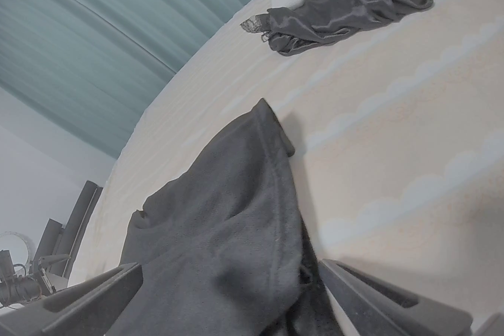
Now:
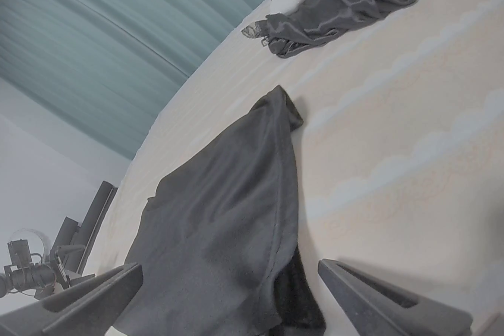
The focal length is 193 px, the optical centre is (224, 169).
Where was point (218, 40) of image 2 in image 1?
[208, 35]
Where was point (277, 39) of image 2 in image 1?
[280, 35]
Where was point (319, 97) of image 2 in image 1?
[334, 101]
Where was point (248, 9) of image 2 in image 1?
[239, 5]
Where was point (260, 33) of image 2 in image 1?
[260, 28]
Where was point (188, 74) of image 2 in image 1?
[176, 70]
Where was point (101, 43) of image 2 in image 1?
[86, 37]
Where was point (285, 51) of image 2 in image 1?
[288, 48]
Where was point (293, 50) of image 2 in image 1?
[298, 48]
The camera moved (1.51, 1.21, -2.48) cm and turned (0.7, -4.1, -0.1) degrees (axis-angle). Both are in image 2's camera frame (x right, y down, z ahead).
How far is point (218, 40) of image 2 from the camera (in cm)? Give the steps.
Match in image 1: (208, 35)
Lens distortion: too large to triangulate
Estimated depth ≈ 136.9 cm
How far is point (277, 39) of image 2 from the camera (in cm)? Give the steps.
Match in image 1: (280, 35)
Lens distortion: too large to triangulate
Estimated depth ≈ 25.9 cm
